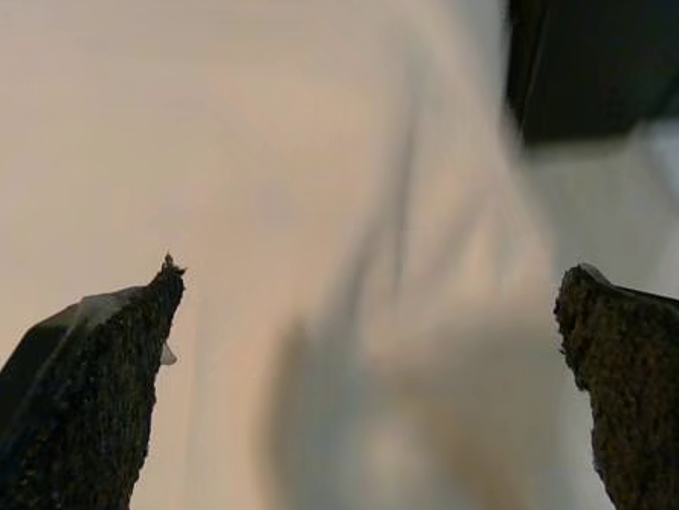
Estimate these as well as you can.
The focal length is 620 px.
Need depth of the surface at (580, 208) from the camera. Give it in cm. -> Approx. 92.0 cm
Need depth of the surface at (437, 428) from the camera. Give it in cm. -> Approx. 18.0 cm
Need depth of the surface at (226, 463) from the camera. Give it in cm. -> Approx. 15.4 cm
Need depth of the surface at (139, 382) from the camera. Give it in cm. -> Approx. 9.3 cm
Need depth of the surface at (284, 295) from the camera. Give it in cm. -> Approx. 18.2 cm
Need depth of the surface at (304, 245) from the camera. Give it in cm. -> Approx. 19.2 cm
